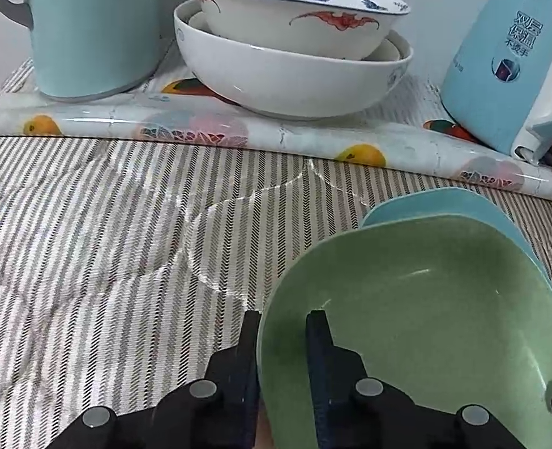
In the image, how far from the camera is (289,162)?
24.7 centimetres

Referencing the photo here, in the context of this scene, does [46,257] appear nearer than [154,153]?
Yes

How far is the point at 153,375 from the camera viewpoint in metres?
0.151

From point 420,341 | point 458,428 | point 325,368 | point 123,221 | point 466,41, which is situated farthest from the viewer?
point 466,41

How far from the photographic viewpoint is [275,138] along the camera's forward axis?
9.26 inches

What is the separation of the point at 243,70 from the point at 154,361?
173 mm

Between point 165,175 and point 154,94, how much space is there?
8.9cm

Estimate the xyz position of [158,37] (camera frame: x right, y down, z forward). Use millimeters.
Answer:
(-110, -175, 279)

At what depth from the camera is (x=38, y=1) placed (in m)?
0.180

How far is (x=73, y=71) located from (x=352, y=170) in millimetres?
242

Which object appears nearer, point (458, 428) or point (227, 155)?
point (458, 428)

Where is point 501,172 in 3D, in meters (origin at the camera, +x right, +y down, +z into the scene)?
(0.194, -0.046, 0.253)

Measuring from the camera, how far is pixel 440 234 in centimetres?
13.9

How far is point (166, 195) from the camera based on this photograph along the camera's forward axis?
215 mm

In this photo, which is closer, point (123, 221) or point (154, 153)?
point (123, 221)

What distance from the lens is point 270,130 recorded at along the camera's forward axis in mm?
235

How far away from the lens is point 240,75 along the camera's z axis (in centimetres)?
20.4

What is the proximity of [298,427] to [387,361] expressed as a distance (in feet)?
0.156

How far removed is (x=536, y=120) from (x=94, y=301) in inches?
14.66

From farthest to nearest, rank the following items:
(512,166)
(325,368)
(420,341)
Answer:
1. (512,166)
2. (420,341)
3. (325,368)

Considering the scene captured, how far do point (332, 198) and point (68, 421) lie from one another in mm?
209

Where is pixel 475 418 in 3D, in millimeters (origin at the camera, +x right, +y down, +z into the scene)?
(46, 45, 62)

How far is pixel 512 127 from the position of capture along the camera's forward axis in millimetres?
270
